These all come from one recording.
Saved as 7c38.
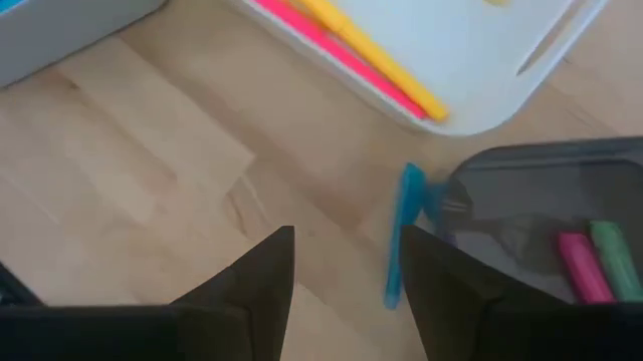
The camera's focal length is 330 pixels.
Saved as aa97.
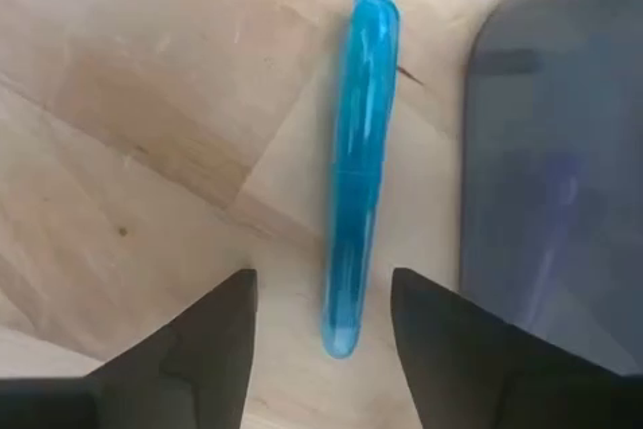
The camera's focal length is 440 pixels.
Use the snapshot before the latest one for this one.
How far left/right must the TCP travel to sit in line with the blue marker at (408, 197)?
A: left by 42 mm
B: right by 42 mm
B
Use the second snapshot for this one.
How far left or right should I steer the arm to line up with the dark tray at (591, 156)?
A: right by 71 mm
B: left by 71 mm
A
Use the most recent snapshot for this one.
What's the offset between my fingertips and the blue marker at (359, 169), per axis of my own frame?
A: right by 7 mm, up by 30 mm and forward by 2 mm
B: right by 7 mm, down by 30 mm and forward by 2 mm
A
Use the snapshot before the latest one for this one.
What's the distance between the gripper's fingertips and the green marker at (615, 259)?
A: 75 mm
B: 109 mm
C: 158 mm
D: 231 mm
C
